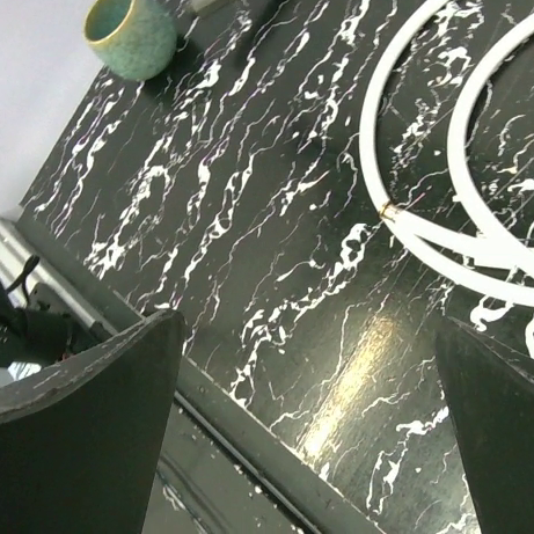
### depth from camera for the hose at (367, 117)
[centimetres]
43.3 centimetres

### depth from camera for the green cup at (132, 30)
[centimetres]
55.2 centimetres

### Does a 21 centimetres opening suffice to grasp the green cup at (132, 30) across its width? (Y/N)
Y

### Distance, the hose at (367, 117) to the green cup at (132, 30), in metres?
0.331 metres

